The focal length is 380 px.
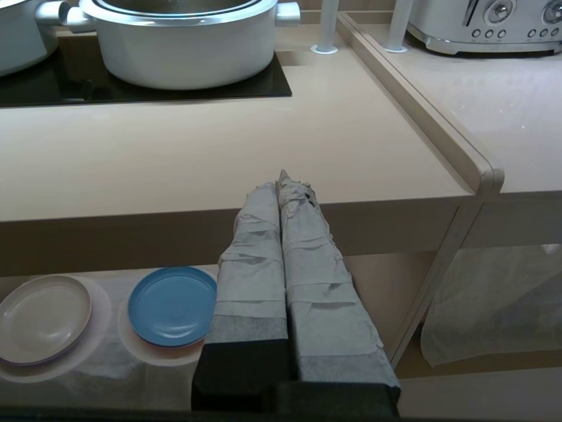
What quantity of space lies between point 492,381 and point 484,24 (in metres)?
0.719

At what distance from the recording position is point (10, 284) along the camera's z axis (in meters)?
0.761

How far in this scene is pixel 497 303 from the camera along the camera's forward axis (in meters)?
0.801

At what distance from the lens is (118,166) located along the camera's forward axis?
1.464ft

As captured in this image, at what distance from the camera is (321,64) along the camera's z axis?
0.720 meters

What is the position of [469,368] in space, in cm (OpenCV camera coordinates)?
(38.5, 32.5, 80.6)

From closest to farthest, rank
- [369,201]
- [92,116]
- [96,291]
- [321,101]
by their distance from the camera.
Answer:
[369,201]
[92,116]
[321,101]
[96,291]

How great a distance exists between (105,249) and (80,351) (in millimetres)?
395

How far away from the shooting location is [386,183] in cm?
45.1

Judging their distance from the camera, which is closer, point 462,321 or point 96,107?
point 96,107

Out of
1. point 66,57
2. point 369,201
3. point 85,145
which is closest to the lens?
point 369,201

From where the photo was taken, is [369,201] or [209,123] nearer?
[369,201]

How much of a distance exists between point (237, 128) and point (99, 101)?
0.235 metres

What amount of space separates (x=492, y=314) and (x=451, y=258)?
39.3cm

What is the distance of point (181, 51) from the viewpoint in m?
0.552

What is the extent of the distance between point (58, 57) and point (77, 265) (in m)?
0.490

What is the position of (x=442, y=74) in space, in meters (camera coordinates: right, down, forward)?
(0.293, -0.250, 0.717)

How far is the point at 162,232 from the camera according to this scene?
0.405 meters

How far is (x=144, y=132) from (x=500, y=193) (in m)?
0.450

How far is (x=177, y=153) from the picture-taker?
1.557 feet

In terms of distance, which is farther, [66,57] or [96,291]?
[96,291]

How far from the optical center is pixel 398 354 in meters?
0.692

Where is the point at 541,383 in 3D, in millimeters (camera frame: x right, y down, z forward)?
(566, 377, 871)
